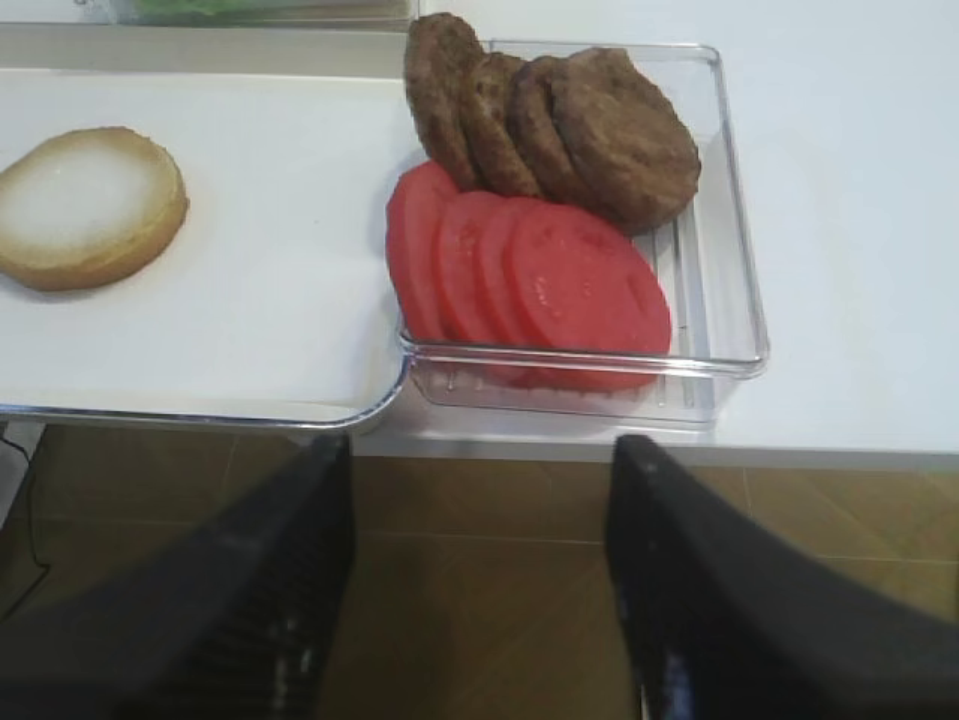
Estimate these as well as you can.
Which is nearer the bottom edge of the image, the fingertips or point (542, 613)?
Point (542, 613).
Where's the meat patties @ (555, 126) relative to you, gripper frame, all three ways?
32 millimetres to the right, 37 millimetres up, 217 millimetres forward.
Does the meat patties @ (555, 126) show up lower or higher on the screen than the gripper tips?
Higher.
